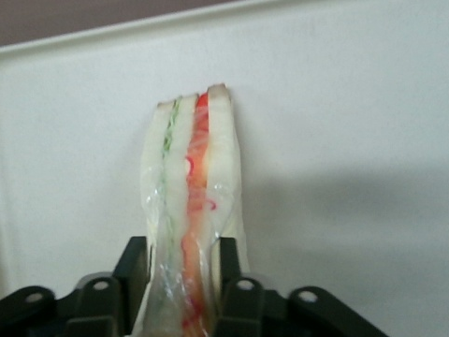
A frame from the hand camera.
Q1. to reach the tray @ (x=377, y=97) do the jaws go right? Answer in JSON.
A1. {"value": true}

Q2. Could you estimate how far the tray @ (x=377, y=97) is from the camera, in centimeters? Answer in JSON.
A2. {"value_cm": 21.6}

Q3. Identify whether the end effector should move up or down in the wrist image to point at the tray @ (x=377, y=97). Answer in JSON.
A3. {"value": "up"}

